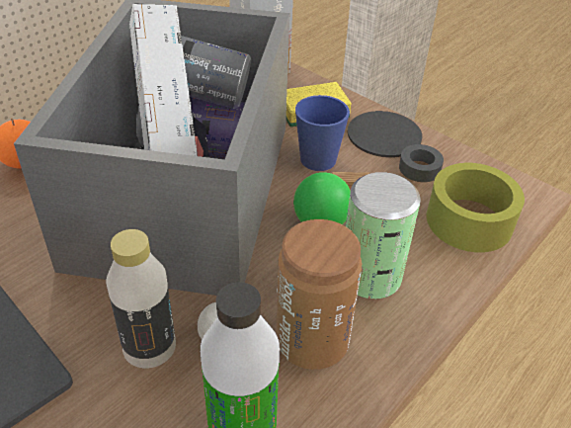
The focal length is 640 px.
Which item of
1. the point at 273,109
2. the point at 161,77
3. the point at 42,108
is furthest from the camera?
the point at 273,109

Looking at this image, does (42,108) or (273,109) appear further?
(273,109)

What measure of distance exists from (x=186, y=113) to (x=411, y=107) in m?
1.553

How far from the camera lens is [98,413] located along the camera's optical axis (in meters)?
0.564

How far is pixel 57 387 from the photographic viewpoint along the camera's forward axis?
0.568 meters

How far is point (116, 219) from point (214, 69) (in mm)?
222

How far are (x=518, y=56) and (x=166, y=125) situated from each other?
2.209 meters

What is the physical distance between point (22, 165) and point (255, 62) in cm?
33.0

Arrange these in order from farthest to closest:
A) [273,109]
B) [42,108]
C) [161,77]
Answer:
[273,109]
[161,77]
[42,108]

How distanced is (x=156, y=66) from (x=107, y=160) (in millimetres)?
137

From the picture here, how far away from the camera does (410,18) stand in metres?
1.788

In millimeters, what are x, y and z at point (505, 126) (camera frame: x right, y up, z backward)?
(744, 298, -2169)

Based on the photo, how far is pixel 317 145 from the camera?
78.0cm

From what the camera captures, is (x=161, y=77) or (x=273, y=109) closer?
(x=161, y=77)

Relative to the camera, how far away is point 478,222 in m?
0.689

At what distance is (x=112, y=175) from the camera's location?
22.45 inches

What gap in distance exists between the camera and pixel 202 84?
73.3 centimetres

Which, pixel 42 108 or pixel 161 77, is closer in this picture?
pixel 42 108

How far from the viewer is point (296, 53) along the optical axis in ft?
8.134

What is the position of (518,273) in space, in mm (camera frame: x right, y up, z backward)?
(610, -155, -1685)

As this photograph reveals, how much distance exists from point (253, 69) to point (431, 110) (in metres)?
1.531

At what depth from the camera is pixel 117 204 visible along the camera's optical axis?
1.950 ft

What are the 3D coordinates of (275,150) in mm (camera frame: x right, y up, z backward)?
(-13, 78, -791)
